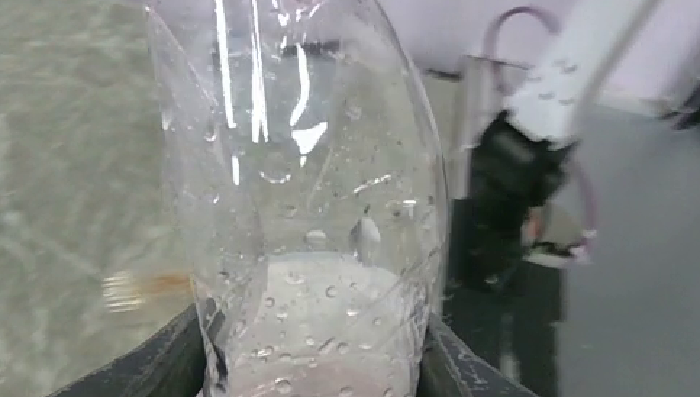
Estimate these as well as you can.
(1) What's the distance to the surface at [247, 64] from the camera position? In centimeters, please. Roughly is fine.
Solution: 8 cm
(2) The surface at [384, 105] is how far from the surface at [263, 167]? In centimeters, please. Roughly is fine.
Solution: 2 cm
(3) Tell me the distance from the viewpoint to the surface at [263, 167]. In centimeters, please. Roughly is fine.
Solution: 8 cm
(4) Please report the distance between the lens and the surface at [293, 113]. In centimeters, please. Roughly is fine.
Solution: 8 cm
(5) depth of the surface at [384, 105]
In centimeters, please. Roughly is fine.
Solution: 9 cm
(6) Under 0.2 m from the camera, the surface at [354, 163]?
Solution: yes
